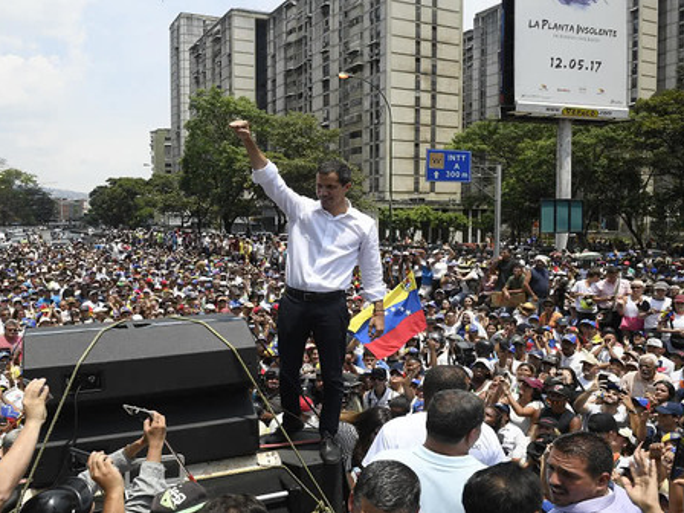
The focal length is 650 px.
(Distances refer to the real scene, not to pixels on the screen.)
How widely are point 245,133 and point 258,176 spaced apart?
1.05 feet

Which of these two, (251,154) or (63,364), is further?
(251,154)

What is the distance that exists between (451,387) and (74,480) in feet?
6.95

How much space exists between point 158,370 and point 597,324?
10.4 metres

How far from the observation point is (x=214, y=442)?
323cm

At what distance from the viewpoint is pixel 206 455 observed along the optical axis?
10.6 feet

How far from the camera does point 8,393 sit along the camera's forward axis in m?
7.64

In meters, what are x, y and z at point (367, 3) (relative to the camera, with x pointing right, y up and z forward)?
(2.56, 26.00, 67.22)

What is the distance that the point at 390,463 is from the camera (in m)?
2.65

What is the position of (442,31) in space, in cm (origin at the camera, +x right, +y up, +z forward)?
(1039, 2350, 6857)

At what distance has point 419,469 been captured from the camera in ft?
10.0

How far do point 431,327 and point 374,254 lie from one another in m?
7.91

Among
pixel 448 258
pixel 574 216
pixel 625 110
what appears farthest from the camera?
pixel 625 110

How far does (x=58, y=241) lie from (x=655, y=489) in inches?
2135

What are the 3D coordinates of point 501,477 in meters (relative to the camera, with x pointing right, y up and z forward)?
(0.64, -0.88, 2.65)

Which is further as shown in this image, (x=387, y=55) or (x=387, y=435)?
(x=387, y=55)

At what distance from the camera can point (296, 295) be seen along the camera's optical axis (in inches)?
156

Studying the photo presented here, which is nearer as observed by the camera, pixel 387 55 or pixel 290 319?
pixel 290 319

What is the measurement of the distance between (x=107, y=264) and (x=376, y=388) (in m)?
23.9

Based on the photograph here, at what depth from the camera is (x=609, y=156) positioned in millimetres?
41036

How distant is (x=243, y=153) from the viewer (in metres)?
43.0

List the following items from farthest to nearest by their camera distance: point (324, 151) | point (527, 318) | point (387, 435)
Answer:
point (324, 151)
point (527, 318)
point (387, 435)

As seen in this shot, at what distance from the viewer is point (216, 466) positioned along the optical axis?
10.7 feet
